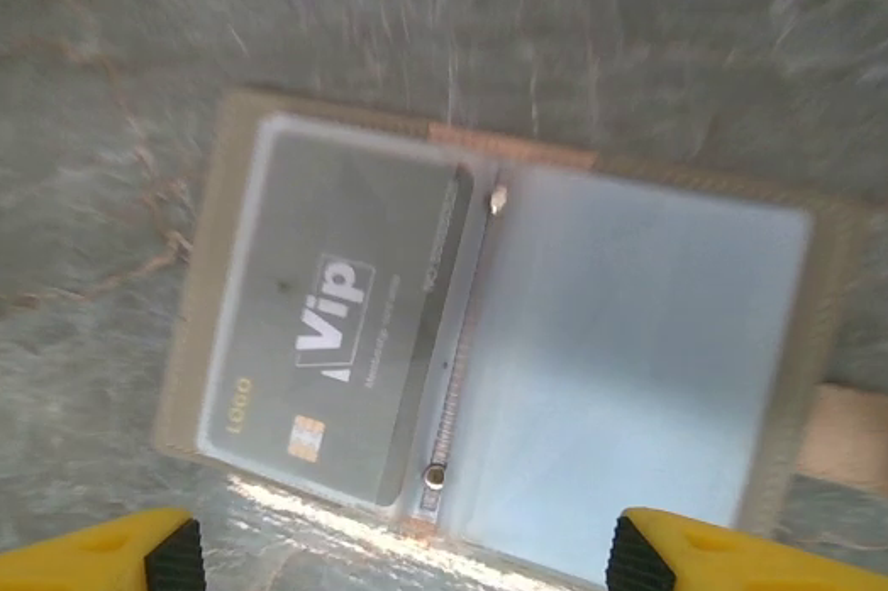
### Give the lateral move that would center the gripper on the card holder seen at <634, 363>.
right: 5.2 centimetres

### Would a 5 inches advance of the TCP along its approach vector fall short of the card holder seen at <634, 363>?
no

